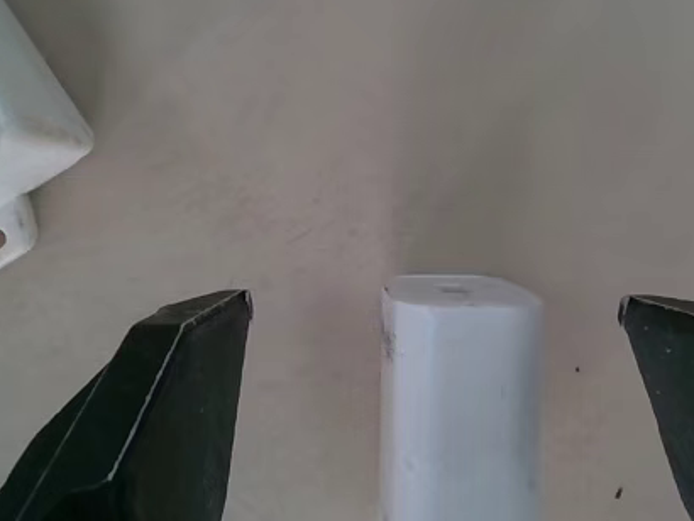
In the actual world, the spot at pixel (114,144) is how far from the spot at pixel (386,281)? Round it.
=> around 6cm
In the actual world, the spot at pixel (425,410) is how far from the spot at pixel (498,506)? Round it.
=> around 2cm
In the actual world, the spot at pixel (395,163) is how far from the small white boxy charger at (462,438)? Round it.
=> around 6cm
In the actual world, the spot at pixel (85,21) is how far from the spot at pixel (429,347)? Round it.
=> around 9cm
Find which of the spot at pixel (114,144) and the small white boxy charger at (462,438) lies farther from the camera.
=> the spot at pixel (114,144)
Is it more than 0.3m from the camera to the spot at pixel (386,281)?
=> no
